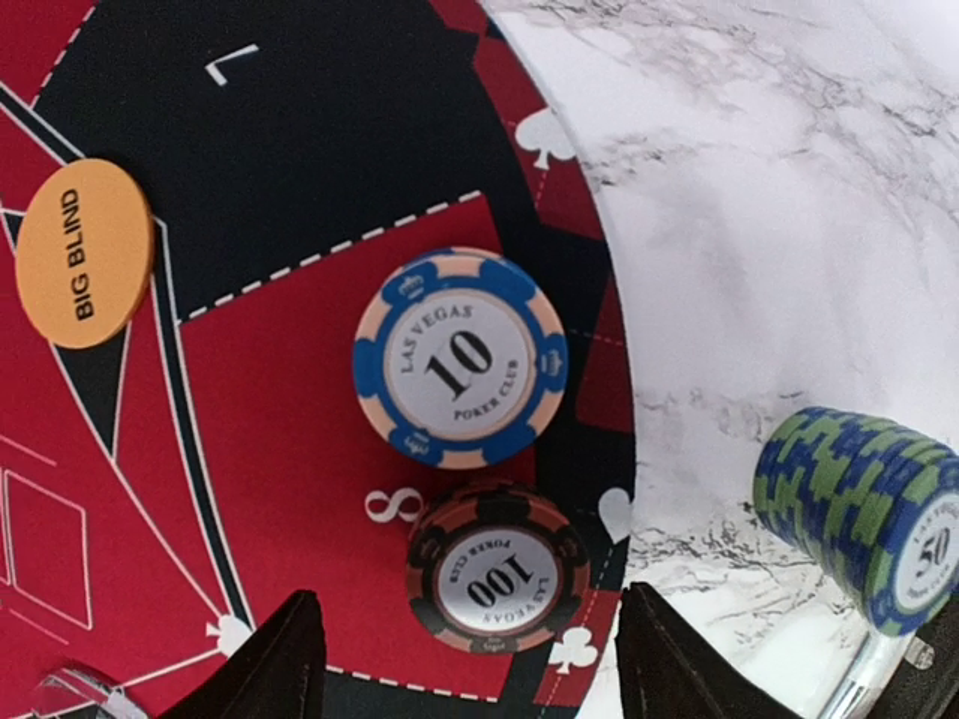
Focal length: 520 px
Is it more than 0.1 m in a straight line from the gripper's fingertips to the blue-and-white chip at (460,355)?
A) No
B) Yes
A) No
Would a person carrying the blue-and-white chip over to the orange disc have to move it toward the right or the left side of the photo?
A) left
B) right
A) left
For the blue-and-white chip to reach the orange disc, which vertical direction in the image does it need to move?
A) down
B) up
B) up
